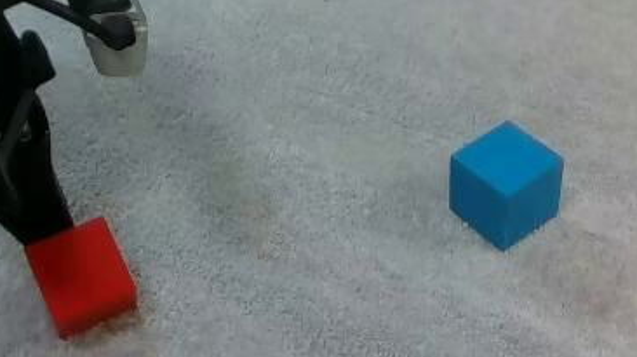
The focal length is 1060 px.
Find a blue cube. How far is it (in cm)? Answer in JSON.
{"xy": [505, 185], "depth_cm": 51.3}
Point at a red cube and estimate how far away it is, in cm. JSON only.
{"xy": [82, 276], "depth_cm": 50.5}
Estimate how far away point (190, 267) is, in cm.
53.9
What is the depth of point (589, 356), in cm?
48.5
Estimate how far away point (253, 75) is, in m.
0.649
